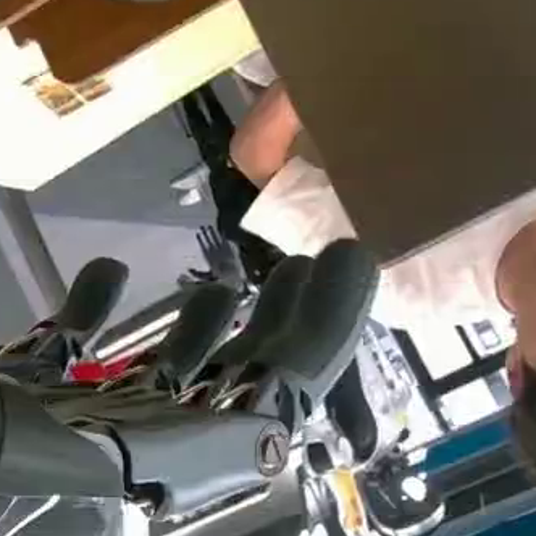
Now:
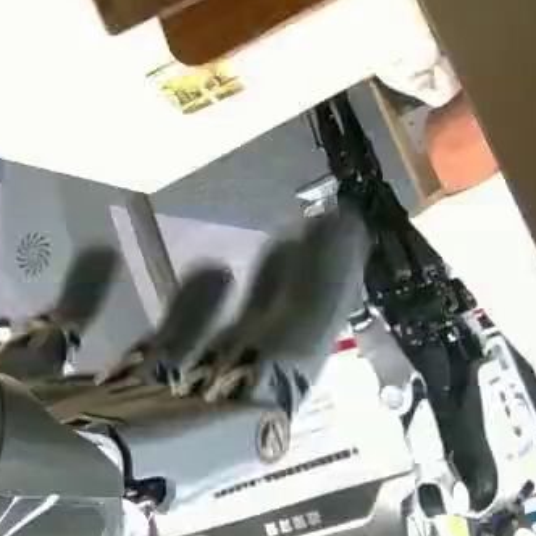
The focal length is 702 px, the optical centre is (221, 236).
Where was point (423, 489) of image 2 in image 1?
[312, 449]
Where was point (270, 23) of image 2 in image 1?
[126, 50]
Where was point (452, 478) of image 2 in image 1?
[336, 434]
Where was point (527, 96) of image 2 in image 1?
[328, 88]
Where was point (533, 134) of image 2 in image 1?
[334, 117]
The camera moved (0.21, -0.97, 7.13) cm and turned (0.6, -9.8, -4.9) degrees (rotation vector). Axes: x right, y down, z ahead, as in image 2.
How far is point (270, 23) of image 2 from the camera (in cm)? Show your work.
Same point in image 1: (126, 50)
Lens distortion: small
Without the rotation = (126, 50) rotated by (-0.6, 9.8, 4.9) degrees = (262, 57)
Disparity in y = 57 - 23 = 34 px
Pixels from centre = 57 - 236 = -179 px
Depth = (focal length × move down - pixels from centre × move ahead) / disparity = (702 × (-0.97) - (-179) × 7.13) / 34 = (-680.94 - (-1276.27)) / 34 = 595.33 / 34 = 17.5 cm
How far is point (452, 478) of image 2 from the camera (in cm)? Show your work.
Same point in image 1: (336, 434)
Lens distortion: small
Without the rotation = (336, 434) rotated by (-0.6, 9.8, 4.9) degrees = (446, 465)
Disparity in y = 465 - 478 = -13 px
Pixels from centre = 465 - 236 = 229 px
Depth = (focal length × move down - pixels from centre × move ahead) / disparity = (702 × (-0.97) - 229 × 7.13) / (-13) = (-680.94 - 1632.77) / (-13) = -2313.71 / (-13) = 178.0 cm
